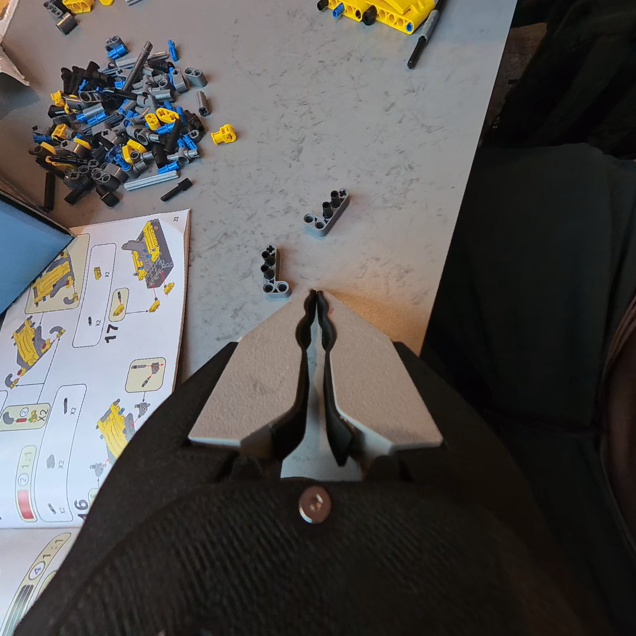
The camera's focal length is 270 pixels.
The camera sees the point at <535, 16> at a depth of 807mm.
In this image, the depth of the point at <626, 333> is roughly 204mm.
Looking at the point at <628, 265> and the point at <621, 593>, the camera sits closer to the point at <621, 593>.
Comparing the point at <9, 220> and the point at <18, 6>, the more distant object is the point at <18, 6>.
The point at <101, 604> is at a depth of 39mm.
